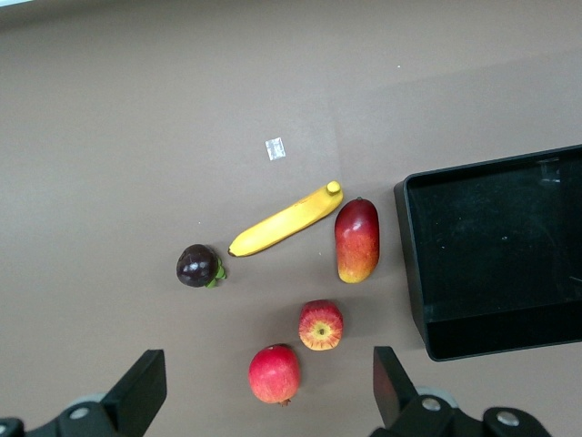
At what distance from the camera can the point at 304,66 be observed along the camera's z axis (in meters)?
0.516

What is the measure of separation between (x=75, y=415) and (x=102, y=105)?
0.548 m

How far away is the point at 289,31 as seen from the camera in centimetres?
51.3

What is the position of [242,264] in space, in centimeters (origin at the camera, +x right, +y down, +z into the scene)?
(-8.0, 6.5, 55.0)

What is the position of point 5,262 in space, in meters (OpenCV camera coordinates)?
(-0.471, 0.066, 0.572)

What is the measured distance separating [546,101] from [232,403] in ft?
2.184

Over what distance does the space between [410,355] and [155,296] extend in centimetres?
41.4

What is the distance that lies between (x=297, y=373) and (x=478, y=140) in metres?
0.432

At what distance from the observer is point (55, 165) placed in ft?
1.810

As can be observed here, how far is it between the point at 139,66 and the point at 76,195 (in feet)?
0.736

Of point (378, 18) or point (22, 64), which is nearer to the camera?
point (378, 18)

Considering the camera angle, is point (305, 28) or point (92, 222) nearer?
point (305, 28)

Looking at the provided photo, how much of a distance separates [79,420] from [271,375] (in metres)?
0.427

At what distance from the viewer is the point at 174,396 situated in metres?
0.578

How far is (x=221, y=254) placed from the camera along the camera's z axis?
0.551 meters

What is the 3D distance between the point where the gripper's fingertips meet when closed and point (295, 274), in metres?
0.384

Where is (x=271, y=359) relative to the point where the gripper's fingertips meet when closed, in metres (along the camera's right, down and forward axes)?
(-0.022, 0.135, 0.342)

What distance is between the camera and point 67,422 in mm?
99

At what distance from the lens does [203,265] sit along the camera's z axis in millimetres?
502

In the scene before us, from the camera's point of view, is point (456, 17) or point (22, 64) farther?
point (22, 64)

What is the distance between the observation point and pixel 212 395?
574mm

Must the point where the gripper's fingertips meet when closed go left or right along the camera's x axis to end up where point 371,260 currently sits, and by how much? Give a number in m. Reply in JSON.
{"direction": "right", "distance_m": 0.118}

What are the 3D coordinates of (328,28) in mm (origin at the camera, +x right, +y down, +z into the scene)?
(51, -282, 509)

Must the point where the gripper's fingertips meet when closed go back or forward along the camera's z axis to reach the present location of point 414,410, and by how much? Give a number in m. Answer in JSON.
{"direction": "back", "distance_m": 0.061}

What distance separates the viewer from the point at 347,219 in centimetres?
48.4
